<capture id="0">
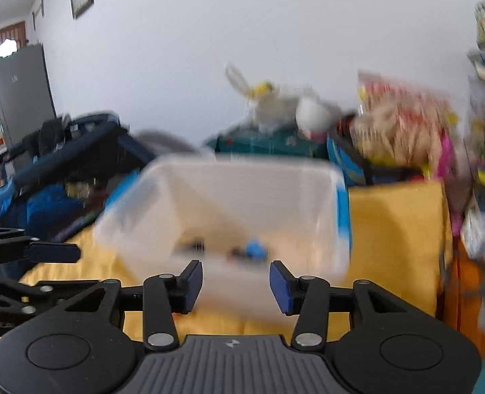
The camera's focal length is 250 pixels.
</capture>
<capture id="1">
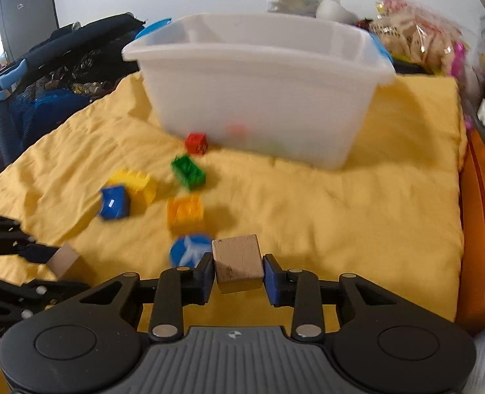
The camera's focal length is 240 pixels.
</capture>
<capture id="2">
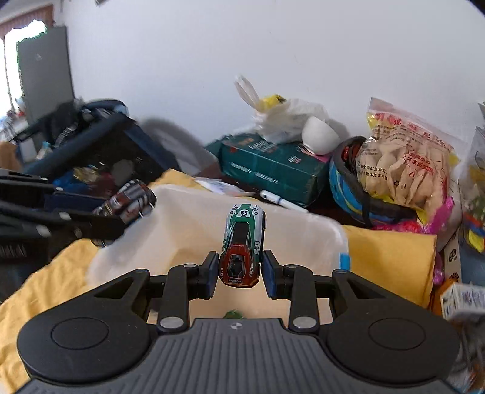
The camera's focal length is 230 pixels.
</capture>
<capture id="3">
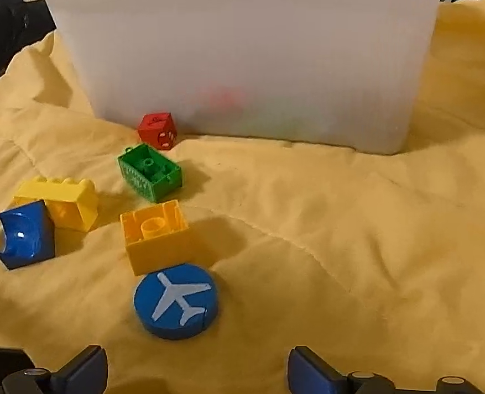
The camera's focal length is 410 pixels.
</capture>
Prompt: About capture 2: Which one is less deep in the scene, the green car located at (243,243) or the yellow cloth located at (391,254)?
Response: the green car

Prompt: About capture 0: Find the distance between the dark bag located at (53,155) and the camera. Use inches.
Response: 19.6in

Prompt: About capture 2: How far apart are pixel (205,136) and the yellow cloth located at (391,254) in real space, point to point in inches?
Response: 31.1in

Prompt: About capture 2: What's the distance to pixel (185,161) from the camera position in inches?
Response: 41.9in

